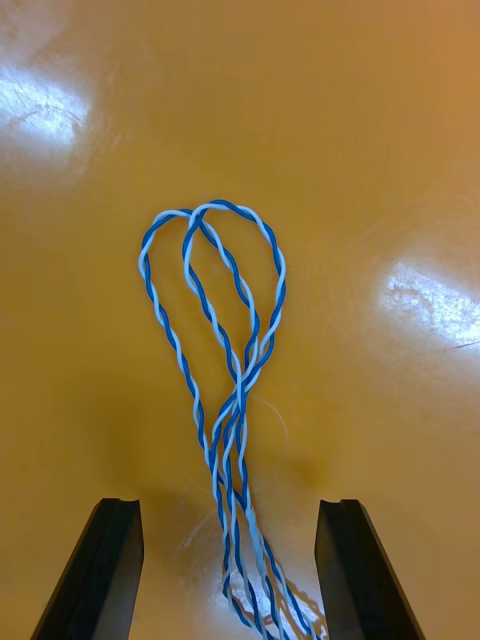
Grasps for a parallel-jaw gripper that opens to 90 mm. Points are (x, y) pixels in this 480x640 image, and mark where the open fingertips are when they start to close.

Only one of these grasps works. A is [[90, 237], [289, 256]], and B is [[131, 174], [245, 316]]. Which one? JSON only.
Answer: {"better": "A", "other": "slips"}

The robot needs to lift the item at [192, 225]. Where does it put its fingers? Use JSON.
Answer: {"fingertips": [[140, 240], [239, 251]]}

